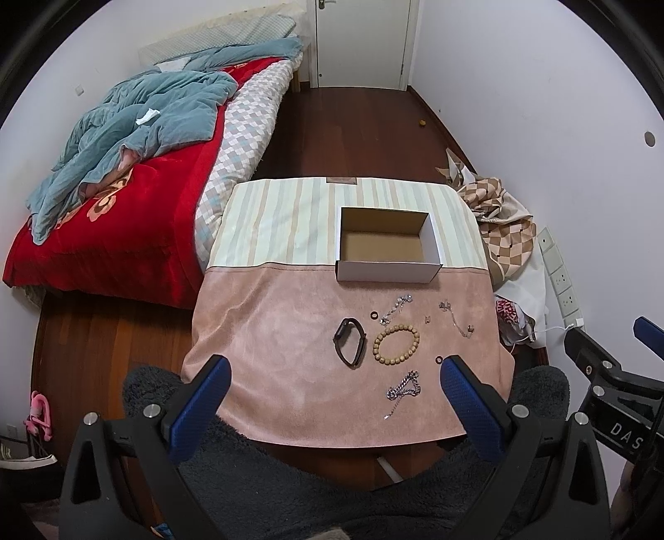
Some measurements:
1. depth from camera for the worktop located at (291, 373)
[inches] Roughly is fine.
15 inches.
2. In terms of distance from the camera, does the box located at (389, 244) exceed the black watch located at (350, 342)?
Yes.
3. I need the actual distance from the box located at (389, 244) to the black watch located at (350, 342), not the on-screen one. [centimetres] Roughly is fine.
21 centimetres.
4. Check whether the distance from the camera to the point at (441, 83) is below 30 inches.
No.
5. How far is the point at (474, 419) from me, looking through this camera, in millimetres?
74 millimetres.
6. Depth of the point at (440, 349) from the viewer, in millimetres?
397 millimetres.
